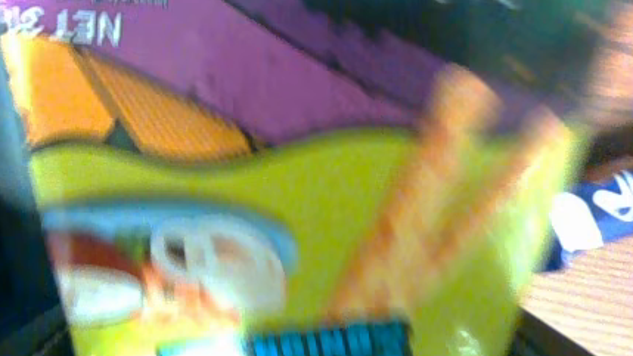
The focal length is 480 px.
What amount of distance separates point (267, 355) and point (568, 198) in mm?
138

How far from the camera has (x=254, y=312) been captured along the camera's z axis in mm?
64

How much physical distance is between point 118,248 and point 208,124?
0.065ft

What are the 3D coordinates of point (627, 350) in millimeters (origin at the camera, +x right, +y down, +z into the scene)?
(133, 74, 221)

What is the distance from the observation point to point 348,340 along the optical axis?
0.218 feet

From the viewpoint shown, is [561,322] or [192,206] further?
[561,322]

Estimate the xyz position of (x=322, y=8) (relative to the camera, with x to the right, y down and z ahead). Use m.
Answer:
(0.001, -0.019, 0.052)

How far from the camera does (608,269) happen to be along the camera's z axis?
20.4cm

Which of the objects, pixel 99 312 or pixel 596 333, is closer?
pixel 99 312

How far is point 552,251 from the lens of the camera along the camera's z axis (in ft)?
0.566

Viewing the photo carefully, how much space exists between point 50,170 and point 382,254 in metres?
0.042

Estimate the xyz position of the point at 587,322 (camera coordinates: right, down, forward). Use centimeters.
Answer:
(11.5, 6.1, 21.7)

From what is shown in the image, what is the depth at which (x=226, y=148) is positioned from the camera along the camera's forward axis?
5.6 centimetres

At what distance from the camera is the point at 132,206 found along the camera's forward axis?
0.057 metres

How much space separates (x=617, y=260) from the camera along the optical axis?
202 millimetres

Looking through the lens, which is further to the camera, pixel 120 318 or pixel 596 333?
pixel 596 333

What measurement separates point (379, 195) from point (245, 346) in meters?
0.027

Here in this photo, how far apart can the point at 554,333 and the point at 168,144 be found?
63 millimetres

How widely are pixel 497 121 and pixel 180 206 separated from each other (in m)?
0.040

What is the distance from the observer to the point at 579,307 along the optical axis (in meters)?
0.214

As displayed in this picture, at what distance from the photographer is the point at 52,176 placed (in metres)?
0.055
